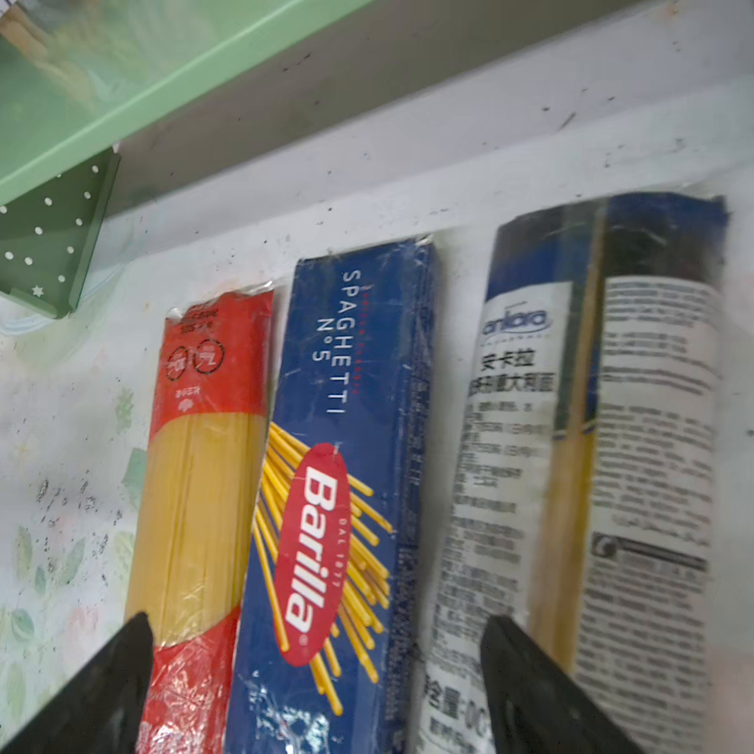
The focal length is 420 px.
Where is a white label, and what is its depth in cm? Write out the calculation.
Pixel: (502, 469)
Opposite edges: (451, 507), (538, 522)
Size in pixels = √((538 − 451)² + (522 − 507)²) = 88 px
Physical size ≈ 3.0 cm
Distance = focal length × physical size / size in pixels = 420 × 3.0 / 88 = 14.3 cm
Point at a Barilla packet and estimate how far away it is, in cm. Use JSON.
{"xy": [318, 695], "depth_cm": 16.0}
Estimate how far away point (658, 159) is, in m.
0.177
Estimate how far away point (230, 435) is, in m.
0.225
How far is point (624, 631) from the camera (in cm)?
11.8
